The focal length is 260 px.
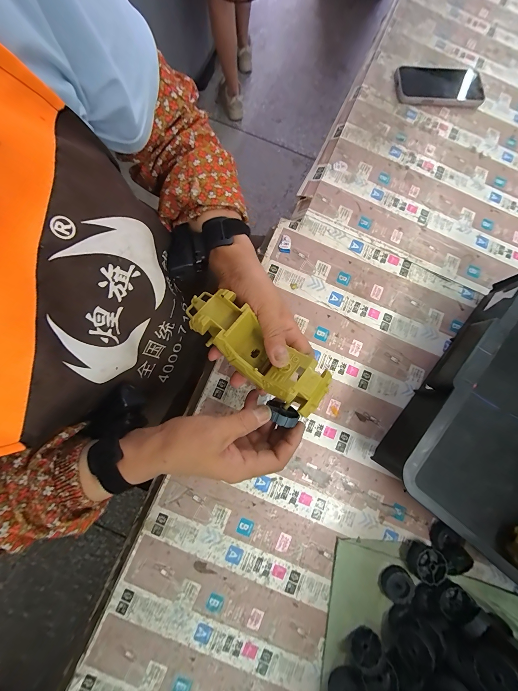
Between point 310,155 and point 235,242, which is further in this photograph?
point 310,155

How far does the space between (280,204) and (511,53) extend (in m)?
0.796

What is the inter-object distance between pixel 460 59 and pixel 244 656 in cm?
105.8

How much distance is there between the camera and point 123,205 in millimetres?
222

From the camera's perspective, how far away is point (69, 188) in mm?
184

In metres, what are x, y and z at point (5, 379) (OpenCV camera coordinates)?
(-0.176, 0.024, 0.179)

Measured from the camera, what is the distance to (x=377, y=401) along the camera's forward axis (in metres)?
0.379

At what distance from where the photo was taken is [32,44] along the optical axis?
0.519 ft

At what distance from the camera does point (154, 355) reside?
0.328 metres

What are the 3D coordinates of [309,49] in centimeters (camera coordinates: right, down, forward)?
(28.5, -166.9, 145.6)

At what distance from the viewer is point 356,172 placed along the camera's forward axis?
1.436 ft

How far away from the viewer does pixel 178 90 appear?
0.273m

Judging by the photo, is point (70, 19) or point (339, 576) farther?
point (339, 576)

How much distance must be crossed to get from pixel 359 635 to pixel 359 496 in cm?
16.1

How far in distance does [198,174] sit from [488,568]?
0.625 m

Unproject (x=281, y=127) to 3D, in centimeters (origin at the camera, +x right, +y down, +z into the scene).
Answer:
(11.3, -110.6, 131.4)

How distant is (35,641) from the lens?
0.795 metres

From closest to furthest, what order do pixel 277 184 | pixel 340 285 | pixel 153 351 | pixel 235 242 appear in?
pixel 235 242 < pixel 153 351 < pixel 340 285 < pixel 277 184

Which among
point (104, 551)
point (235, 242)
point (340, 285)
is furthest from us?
point (104, 551)

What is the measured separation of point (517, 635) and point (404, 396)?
0.334 m

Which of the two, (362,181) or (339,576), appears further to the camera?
(362,181)

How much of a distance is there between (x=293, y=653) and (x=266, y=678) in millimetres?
42

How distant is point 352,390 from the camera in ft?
1.244
